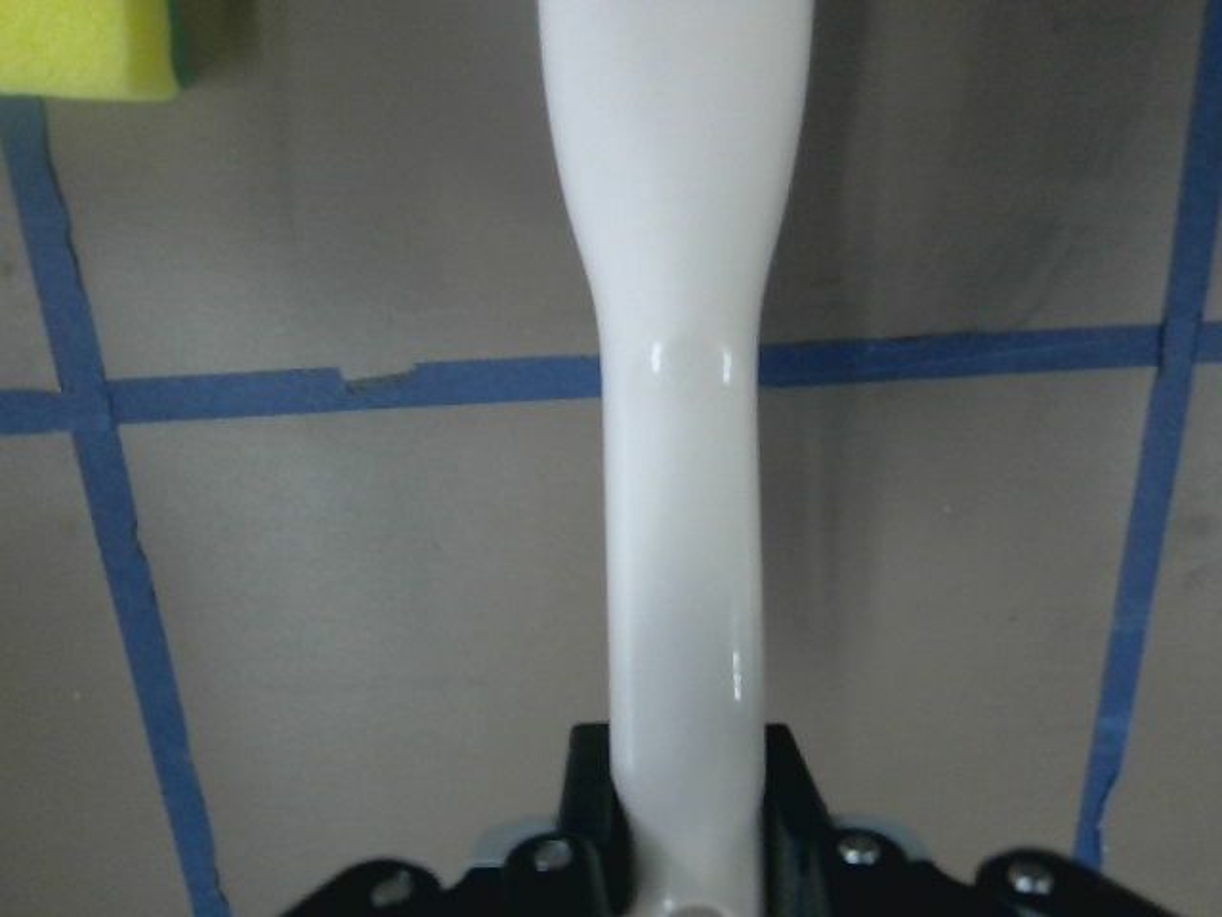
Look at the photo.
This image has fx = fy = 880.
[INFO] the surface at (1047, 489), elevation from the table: 0.0 cm
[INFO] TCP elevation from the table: 6.2 cm
